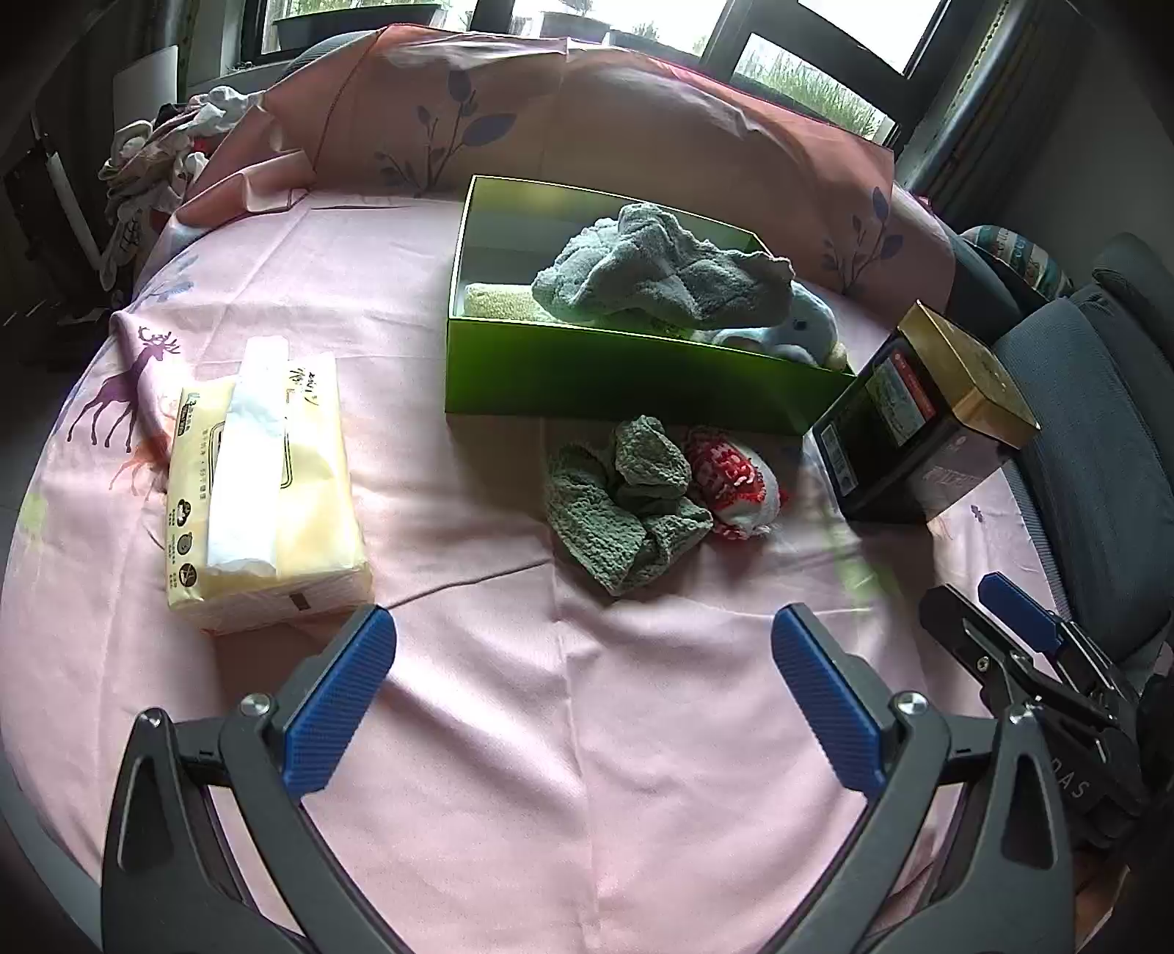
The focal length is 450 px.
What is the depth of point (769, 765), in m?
0.180
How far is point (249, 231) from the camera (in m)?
0.293
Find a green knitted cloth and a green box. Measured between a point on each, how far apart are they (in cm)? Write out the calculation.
Green knitted cloth: pixel (621, 511), depth ≈ 22.3 cm
Green box: pixel (503, 365), depth ≈ 22.7 cm
Offset in the image plane ≈ 9.7 cm
Depth offset = 22.7 − 22.3 = 0.4 cm
Total distance = √(offset in the image plane² + depth offset²) = √(9.7² + 0.4²) = 9.7 cm
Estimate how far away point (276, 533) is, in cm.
13.7
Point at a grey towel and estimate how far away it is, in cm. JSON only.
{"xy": [646, 263], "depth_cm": 21.9}
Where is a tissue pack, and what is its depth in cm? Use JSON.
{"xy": [312, 568], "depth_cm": 13.8}
